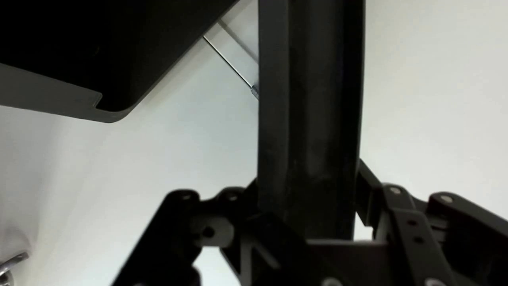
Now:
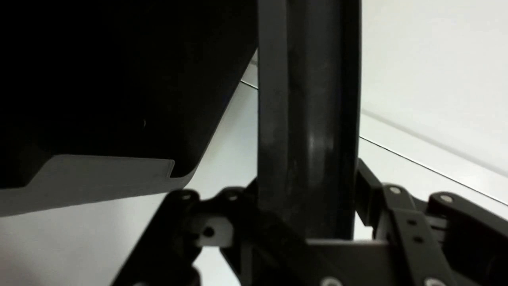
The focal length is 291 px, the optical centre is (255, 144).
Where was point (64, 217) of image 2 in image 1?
[3, 114]
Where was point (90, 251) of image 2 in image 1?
[18, 153]
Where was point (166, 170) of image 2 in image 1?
[93, 100]
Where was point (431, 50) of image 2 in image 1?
[385, 75]
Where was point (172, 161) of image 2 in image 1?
[100, 94]
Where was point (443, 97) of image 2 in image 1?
[377, 122]
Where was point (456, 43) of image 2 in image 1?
[409, 76]
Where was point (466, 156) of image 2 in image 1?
hidden
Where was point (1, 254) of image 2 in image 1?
out of view
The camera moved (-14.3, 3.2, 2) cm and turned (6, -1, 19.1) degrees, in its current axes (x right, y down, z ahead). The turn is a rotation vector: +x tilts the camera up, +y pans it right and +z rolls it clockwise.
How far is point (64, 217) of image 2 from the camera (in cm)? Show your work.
Same point in image 1: (3, 114)
Lens distortion: small
Without the rotation = (3, 114) rotated by (-6, 1, -19.1) degrees = (18, 227)
Disparity in x = 18 - 64 = -46 px
Pixels from centre = 18 - 255 = -237 px
Depth = (focal length · move right - pixels from centre · move ahead) / disparity = (291 · (-14.3) - (-237) · 2) / (-46) = (-4161.3 - (-474)) / (-46) = -3687.3 / (-46) = 80.2 cm
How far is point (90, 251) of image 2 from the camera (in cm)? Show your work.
Same point in image 1: (18, 153)
Lens distortion: small
Without the rotation = (18, 153) rotated by (-6, 1, -19.1) degrees = (42, 260)
Disparity in x = 42 - 90 = -48 px
Pixels from centre = 42 - 255 = -213 px
Depth = (focal length · move right - pixels from centre · move ahead) / disparity = (291 · (-14.3) - (-213) · 2) / (-48) = (-4161.3 - (-426)) / (-48) = -3735.3 / (-48) = 77.8 cm
